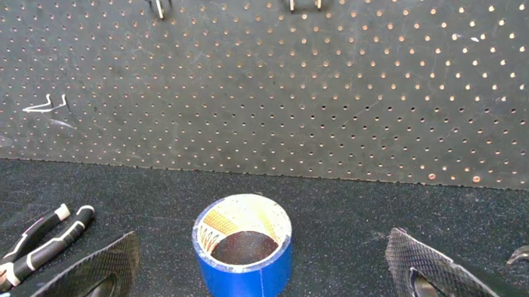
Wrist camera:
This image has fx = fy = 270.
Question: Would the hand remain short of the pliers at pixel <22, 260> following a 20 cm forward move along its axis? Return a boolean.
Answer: false

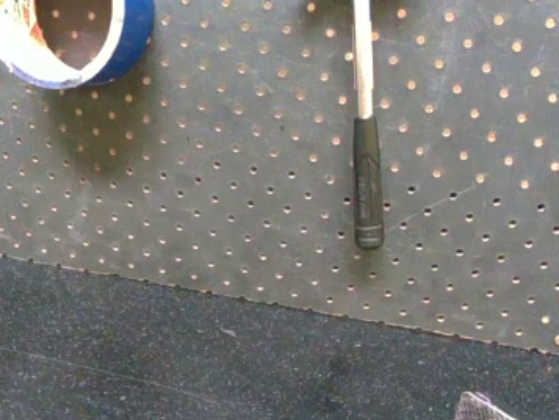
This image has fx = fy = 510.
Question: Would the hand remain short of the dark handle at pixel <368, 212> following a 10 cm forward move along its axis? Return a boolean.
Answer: true

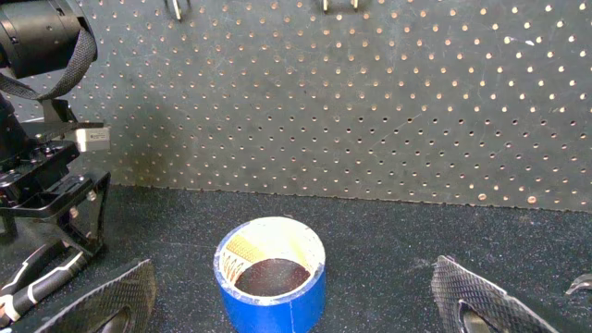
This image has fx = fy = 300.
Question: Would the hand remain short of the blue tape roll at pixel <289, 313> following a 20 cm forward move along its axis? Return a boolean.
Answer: false

